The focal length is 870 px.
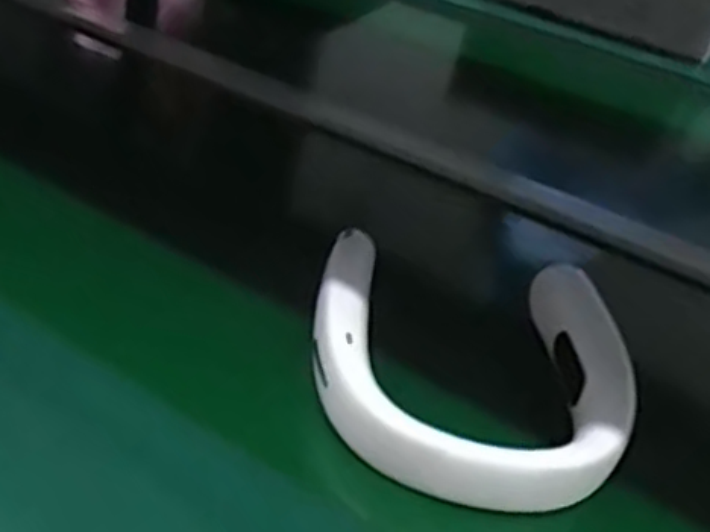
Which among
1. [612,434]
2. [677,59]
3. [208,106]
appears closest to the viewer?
[612,434]

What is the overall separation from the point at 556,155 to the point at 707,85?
0.23 meters

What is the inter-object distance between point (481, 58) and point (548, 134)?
15.4 cm

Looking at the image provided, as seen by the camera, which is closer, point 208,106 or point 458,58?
point 458,58

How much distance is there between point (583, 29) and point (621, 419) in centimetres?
89.9

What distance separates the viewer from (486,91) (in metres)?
1.41

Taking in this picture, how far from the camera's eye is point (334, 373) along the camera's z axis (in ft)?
1.73

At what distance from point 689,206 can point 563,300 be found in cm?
90.3

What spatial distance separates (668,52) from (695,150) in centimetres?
18.1

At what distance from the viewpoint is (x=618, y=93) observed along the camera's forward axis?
1.32 meters

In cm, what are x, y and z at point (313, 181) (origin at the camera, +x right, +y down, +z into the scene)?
(-9.9, -19.1, 195.9)

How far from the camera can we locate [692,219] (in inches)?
57.26

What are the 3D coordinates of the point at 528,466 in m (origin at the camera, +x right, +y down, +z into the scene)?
(0.092, 0.110, 0.501)

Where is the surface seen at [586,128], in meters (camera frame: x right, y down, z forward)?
(0.335, -0.206, 1.362)

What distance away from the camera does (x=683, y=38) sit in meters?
1.25

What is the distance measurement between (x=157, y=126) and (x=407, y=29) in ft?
2.26

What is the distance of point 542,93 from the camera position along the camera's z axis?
53.97 inches

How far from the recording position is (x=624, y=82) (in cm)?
131.0

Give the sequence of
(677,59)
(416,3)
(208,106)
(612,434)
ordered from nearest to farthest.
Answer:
(612,434)
(677,59)
(416,3)
(208,106)

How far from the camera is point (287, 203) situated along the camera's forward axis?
2037 millimetres

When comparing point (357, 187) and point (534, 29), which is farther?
point (357, 187)

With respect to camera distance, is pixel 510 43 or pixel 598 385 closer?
pixel 598 385

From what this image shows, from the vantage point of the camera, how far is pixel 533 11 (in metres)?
1.32
